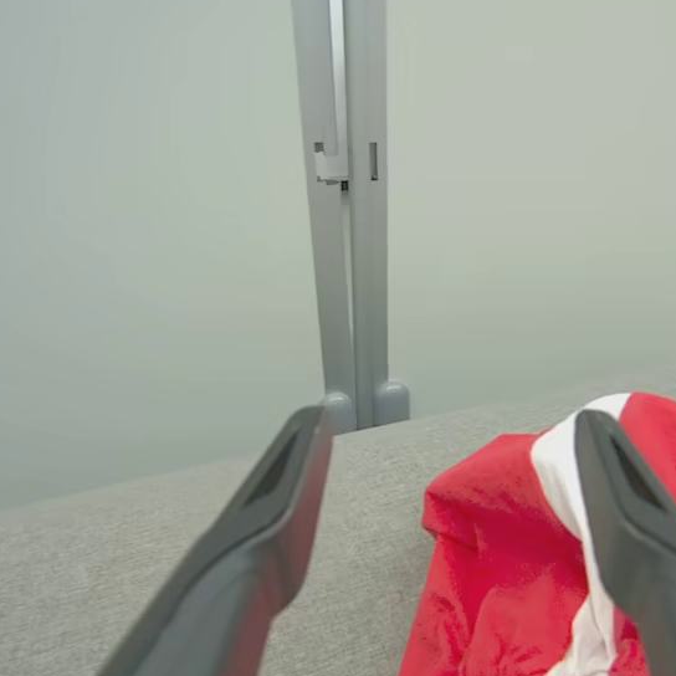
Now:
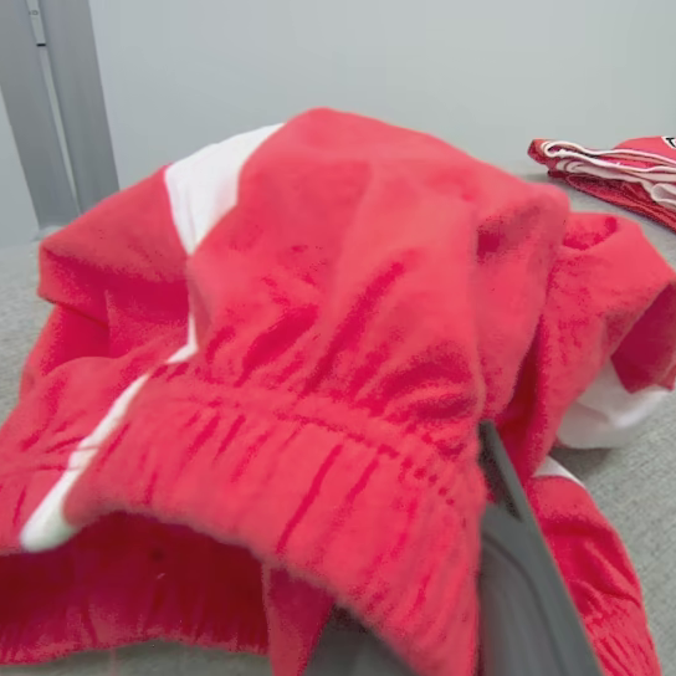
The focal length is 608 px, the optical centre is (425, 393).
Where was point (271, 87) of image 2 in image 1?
[513, 274]
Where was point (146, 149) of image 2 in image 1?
[408, 327]
